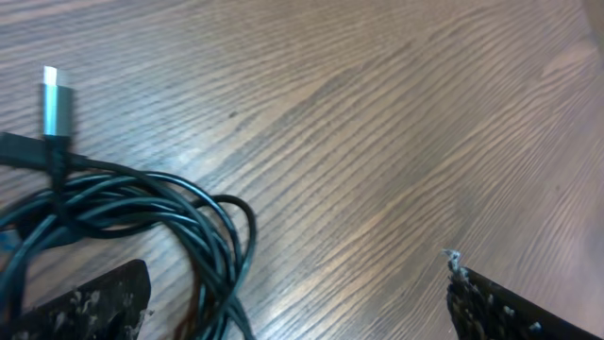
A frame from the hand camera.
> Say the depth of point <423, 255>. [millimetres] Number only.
286
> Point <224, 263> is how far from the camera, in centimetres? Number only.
18.2
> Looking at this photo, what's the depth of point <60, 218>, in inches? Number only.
5.7
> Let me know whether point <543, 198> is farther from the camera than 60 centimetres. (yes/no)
No.
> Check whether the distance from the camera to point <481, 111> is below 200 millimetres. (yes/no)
No.
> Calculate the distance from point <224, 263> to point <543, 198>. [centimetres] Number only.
43.2
